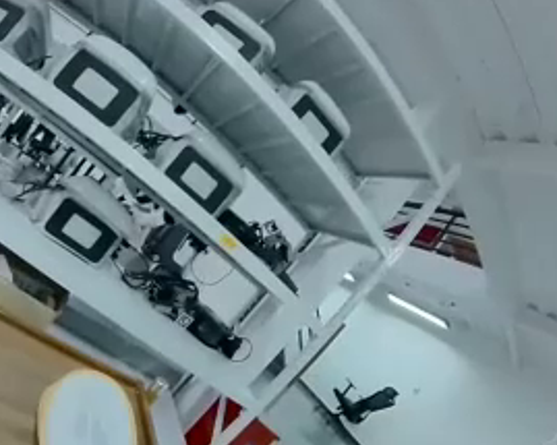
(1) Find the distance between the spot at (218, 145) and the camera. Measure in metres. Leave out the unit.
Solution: 1.139
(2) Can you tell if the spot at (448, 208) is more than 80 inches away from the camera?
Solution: Yes
